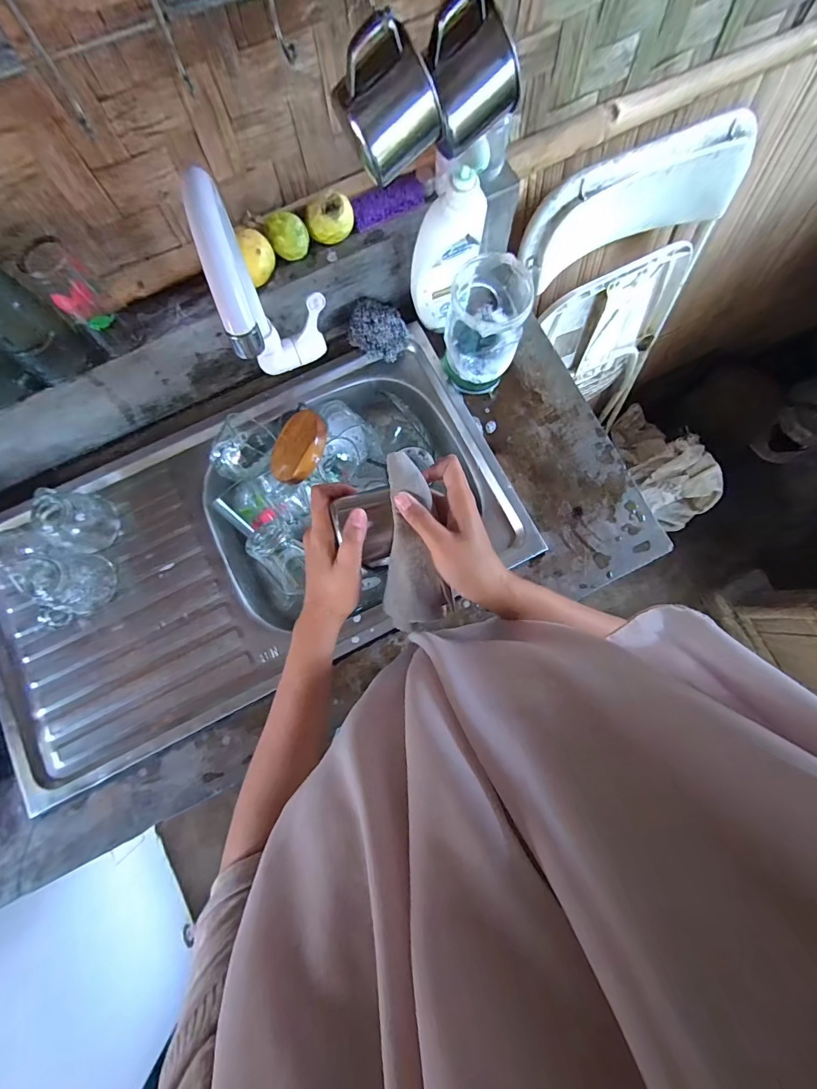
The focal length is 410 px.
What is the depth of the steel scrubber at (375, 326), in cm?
59.7
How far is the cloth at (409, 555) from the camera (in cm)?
36.3
